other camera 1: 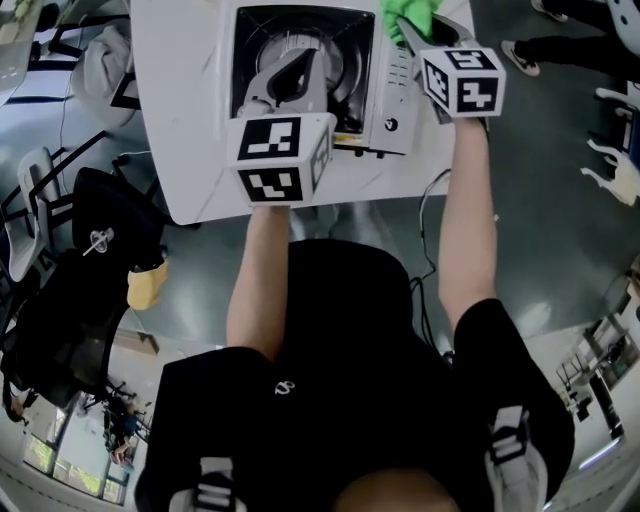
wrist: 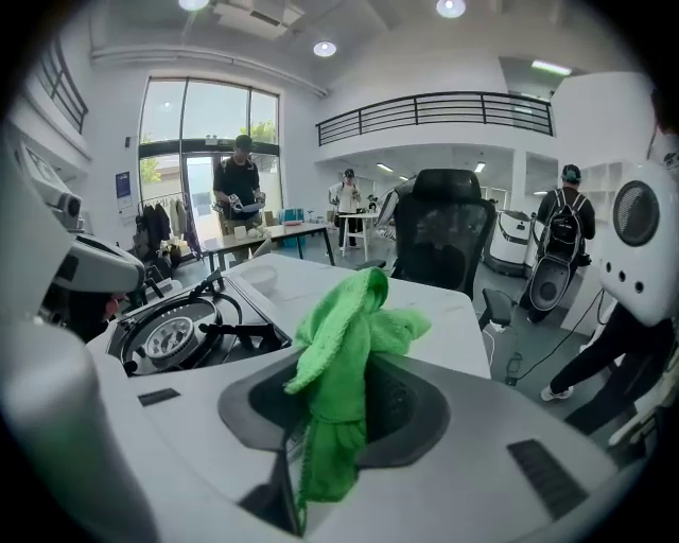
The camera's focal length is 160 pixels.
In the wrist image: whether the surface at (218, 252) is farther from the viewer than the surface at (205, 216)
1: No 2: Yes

1

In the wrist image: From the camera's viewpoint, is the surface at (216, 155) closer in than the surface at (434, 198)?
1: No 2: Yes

1

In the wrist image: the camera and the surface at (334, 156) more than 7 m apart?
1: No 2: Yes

1

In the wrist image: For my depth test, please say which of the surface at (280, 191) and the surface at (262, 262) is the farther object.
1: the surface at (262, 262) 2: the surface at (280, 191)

2

